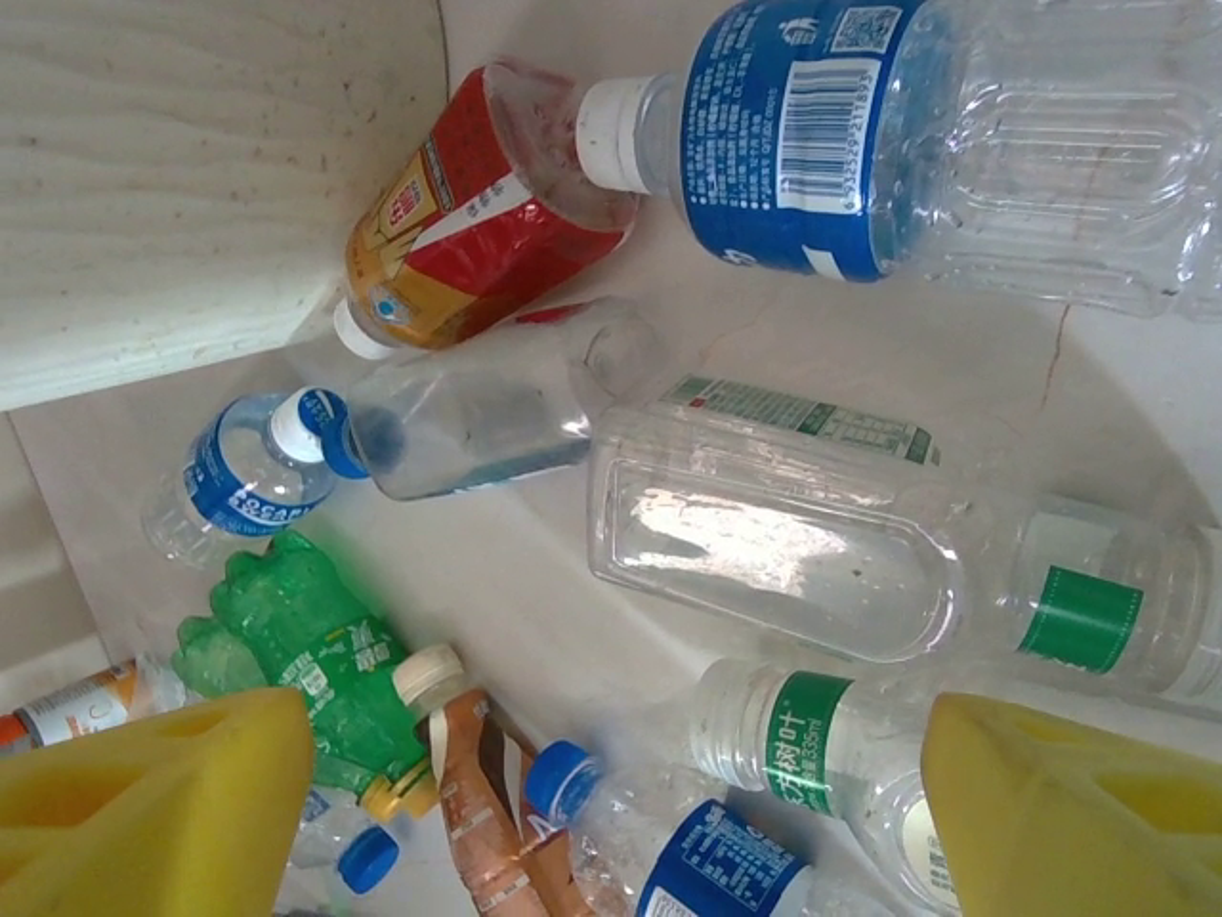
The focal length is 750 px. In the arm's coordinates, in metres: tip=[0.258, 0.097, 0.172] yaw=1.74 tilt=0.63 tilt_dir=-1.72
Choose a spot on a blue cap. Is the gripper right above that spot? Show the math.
Blue cap: at (371, 854)
Spot straight below the gripper: (865, 504)
Gap right in the picture ~ -0.263 m
Gap up in the picture ~ -0.276 m
Picture right, in the arm's axes = (cos(yaw), sin(yaw)) = (cos(1.74), sin(1.74)) = (-0.168, 0.986)
Picture up, in the arm's axes = (-sin(yaw), cos(yaw)) = (-0.986, -0.168)
Move = gap right * picture right + gap up * picture up = -0.263 * (-0.168, 0.986) + (-0.276) * (-0.986, -0.168) = (0.316, -0.213) m
Goal = tip + move = (0.258, 0.097) + (0.316, -0.213) = (0.574, -0.116) m
Distance to move = sqrt(0.316**2 + (-0.213)**2) = 0.381 m
Lined up (within 0.02 m)? 0.381 >= 0.02, so no
